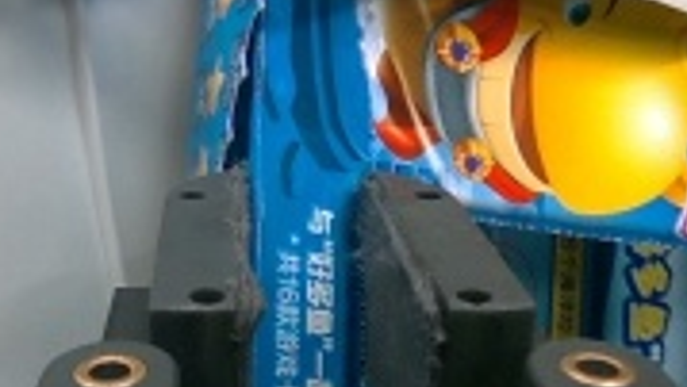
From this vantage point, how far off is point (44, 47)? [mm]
From the viewpoint of this photo, point (44, 47) is 111 millimeters away.
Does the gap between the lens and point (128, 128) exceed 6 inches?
No
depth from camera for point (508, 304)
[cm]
In this image, the depth of point (508, 304) is roughly 8.3 centimeters.
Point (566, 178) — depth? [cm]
From where the picture was taken, point (566, 178) is about 15.0 centimeters away.
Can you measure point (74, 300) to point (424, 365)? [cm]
The vector from point (74, 300) to point (424, 365) has a length of 6.4 centimeters.
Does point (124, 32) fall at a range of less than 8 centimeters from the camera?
No
